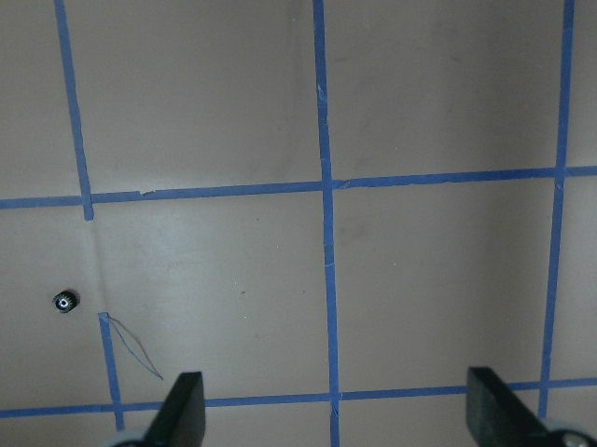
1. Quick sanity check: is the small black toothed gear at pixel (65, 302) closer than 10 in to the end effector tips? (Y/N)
N
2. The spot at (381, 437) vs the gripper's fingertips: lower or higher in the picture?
lower
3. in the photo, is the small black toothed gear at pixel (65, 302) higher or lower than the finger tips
higher
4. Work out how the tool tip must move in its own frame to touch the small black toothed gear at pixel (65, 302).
left: 10.3 in / down: 2.3 in / forward: 11.6 in
